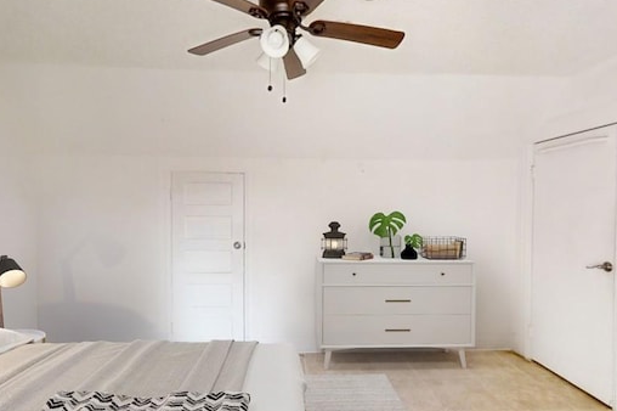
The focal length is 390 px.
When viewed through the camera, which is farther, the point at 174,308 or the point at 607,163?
the point at 174,308

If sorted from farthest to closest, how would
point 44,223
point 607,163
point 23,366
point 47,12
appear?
1. point 44,223
2. point 607,163
3. point 47,12
4. point 23,366

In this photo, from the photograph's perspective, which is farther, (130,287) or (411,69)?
(130,287)

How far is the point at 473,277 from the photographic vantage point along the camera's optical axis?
11.0 feet

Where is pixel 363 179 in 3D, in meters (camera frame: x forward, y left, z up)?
(3.74, -0.51, 0.25)

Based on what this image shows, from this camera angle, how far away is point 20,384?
4.74 ft

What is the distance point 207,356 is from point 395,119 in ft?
8.11

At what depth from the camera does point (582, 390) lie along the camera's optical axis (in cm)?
301

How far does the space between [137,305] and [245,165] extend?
65.8 inches

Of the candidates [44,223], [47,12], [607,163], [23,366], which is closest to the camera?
[23,366]

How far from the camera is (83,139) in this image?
327cm

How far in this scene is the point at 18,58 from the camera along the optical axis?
2550 millimetres

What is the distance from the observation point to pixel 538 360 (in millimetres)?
3478

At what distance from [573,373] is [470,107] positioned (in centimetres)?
221

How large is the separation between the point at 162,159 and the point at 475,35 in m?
2.67

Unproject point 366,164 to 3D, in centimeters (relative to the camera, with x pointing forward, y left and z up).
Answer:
(374, -54, 39)

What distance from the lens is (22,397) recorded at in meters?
1.37

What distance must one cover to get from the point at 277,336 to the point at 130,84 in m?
2.54

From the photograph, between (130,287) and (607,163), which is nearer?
(607,163)

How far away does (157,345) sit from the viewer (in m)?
1.95

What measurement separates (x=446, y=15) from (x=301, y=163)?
1845 mm

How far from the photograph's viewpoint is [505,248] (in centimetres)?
385

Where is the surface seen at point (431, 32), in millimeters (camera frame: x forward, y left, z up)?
(2314, -703, 999)
